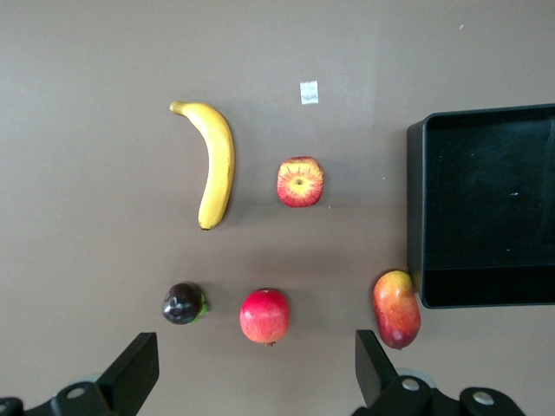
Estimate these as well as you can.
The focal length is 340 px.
- fingertips to the banana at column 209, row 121: 364 mm.
- the box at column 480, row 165 z-depth: 476 mm.
- sideways alignment to the apple at column 299, row 173: 35 mm to the right.
- offset from gripper axis to the box: 296 mm to the right; 101 mm up.
- the apple at column 299, row 173 up/down offset (gripper frame): 87 mm up.
